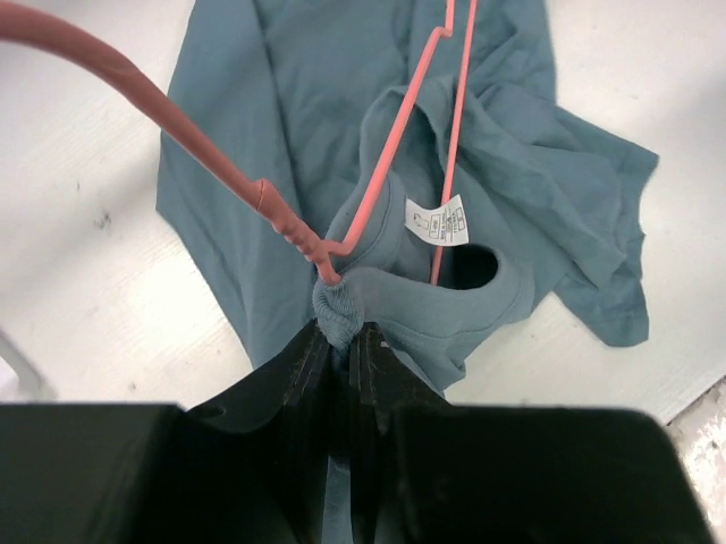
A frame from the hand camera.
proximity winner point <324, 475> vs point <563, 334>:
point <324, 475>
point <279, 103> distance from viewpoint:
33.7cm
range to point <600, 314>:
34.4cm
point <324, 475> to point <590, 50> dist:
40.7cm
